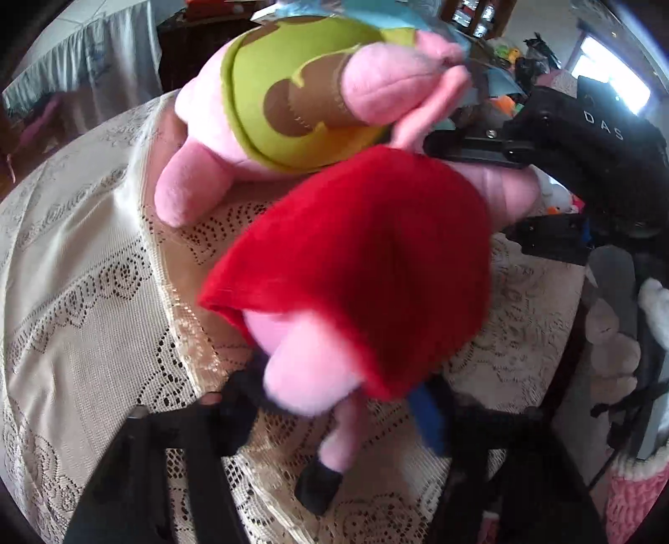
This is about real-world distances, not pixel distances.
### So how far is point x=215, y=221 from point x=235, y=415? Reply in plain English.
Measured in 3D, the distance from point x=215, y=221 to point x=235, y=415 is 0.128 meters.

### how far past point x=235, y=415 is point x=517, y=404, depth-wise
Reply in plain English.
Behind point x=235, y=415, at a greater camera distance, sits point x=517, y=404, by 0.063 meters.

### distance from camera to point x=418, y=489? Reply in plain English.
Point x=418, y=489 appears at a camera distance of 0.105 meters.

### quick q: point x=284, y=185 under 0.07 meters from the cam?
no

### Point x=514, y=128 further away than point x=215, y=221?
no

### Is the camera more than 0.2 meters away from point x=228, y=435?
no

